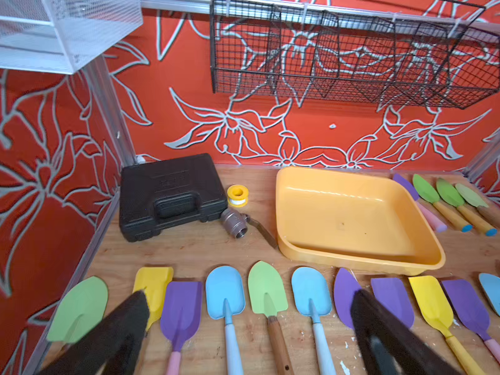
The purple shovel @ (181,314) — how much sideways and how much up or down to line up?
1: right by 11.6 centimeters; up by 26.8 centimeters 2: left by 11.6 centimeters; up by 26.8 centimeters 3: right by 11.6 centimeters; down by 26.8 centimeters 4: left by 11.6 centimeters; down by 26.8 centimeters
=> 4
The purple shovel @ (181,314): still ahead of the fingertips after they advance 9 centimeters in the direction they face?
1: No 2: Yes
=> 2
